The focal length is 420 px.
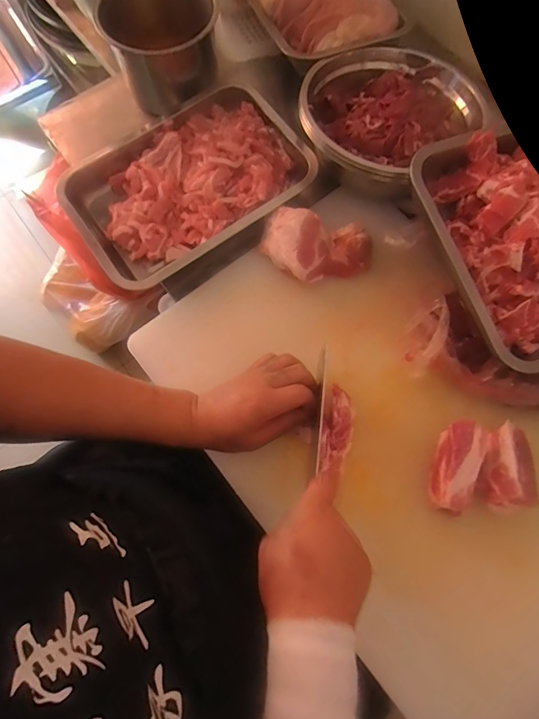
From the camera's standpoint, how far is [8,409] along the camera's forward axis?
328mm

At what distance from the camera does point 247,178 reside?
0.56m

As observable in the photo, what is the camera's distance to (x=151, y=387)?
1.370 ft

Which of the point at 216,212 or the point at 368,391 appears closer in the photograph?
the point at 368,391

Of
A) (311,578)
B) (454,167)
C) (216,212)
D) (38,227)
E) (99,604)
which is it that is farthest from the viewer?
(38,227)

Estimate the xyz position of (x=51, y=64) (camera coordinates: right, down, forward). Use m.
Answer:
(-0.734, -0.992, 1.400)

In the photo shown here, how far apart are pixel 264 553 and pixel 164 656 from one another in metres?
0.10

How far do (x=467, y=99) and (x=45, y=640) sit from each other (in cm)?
65.9

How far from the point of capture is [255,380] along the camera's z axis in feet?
1.44

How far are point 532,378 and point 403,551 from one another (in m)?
0.24

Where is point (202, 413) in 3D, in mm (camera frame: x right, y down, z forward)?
(-69, 56, 427)

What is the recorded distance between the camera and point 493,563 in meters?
0.43

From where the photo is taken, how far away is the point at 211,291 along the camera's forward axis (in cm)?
53.0

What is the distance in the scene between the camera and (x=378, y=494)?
0.47 metres

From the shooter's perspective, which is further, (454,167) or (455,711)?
(454,167)

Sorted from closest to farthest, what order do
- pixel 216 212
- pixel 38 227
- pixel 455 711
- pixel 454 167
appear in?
pixel 455 711 < pixel 454 167 < pixel 216 212 < pixel 38 227

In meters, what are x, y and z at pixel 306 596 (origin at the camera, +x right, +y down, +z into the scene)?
(0.027, 0.169, 0.297)

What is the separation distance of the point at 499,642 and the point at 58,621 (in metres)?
0.41

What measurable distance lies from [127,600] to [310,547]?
13.2 cm

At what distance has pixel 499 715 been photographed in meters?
0.38

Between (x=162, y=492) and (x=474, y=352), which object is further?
(x=474, y=352)

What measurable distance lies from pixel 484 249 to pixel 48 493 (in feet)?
1.52

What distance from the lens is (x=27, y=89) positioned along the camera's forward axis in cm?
141.7
